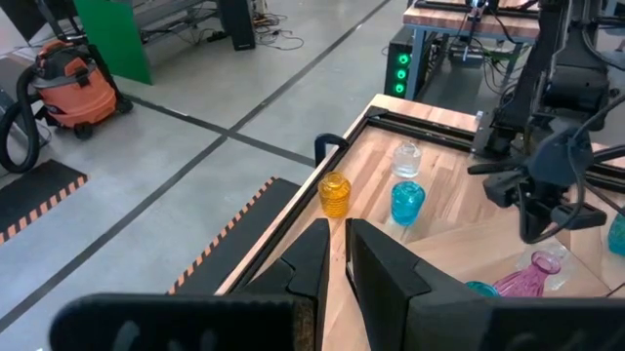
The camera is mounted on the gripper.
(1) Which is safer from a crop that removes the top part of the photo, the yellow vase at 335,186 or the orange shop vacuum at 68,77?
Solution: the yellow vase
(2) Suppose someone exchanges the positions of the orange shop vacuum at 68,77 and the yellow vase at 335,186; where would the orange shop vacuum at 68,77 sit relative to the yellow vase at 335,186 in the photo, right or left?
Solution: right
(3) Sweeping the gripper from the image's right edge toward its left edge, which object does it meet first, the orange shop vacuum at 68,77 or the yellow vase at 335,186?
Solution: the yellow vase
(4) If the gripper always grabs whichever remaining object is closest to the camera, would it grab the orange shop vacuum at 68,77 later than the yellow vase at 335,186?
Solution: yes
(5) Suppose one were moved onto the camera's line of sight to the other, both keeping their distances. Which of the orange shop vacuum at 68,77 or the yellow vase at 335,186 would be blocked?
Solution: the orange shop vacuum
